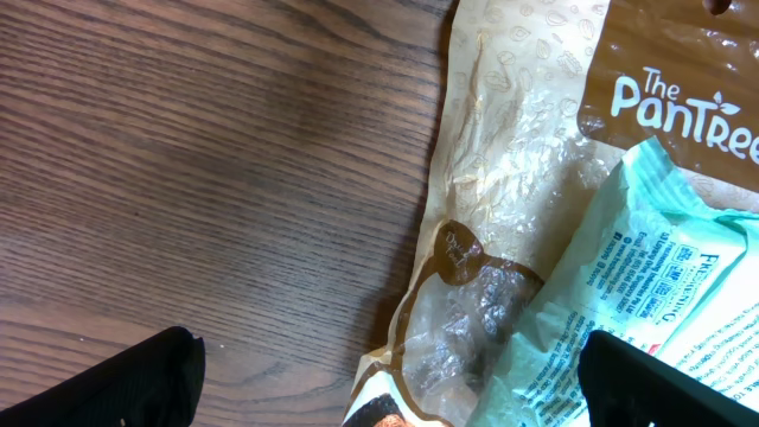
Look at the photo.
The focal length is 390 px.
**vertical offset of the pale green packet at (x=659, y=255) from the tool axis in the tool frame?
Options: up 0.024 m | down 0.024 m**
up 0.024 m

**How much more must the gripper move forward for its fingers to be level with the pale green packet?**
0.006 m

**The pale green packet sits on which side of the fingers, left or right?
Options: left | right**
right

